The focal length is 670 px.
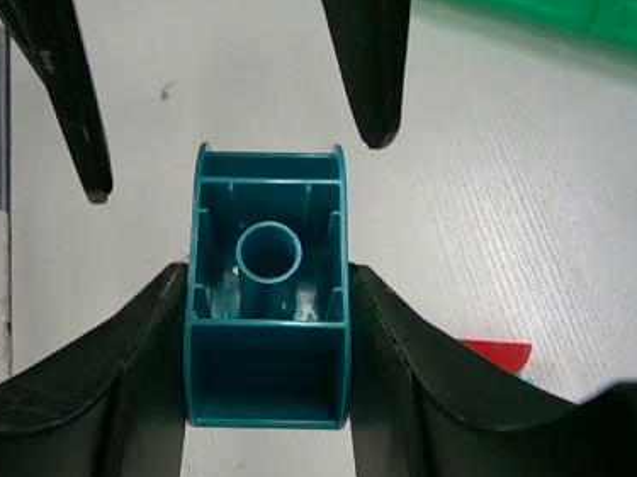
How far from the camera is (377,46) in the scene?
14.0 centimetres

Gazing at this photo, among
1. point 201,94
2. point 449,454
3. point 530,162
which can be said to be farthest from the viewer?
point 201,94

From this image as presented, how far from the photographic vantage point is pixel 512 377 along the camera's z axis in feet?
0.283

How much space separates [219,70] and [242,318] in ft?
1.390

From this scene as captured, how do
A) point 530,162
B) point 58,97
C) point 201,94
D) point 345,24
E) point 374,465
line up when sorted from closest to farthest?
point 374,465 < point 58,97 < point 345,24 < point 530,162 < point 201,94

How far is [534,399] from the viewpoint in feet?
0.253

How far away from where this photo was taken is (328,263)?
0.142 meters

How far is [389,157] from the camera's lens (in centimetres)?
47.3

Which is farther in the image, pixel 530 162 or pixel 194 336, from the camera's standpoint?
pixel 530 162

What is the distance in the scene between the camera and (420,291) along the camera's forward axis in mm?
432

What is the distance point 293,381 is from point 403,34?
0.075 metres

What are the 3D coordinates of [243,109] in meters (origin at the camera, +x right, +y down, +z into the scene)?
(-0.058, -0.100, 0.510)

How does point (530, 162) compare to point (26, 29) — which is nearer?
point (26, 29)

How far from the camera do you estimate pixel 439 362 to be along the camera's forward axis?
0.090m

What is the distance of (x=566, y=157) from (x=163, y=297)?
1.279 ft

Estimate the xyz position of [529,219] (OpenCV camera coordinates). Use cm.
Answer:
(13.4, -1.3, 43.8)

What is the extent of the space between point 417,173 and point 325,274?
33.2cm

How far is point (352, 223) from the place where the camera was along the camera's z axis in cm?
45.8

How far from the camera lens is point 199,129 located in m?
0.510

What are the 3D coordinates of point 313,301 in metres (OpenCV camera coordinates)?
(-0.001, 0.013, 0.142)

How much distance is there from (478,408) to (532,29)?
48.0 centimetres

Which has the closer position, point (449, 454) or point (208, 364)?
point (449, 454)

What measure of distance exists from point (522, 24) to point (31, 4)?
45.3cm
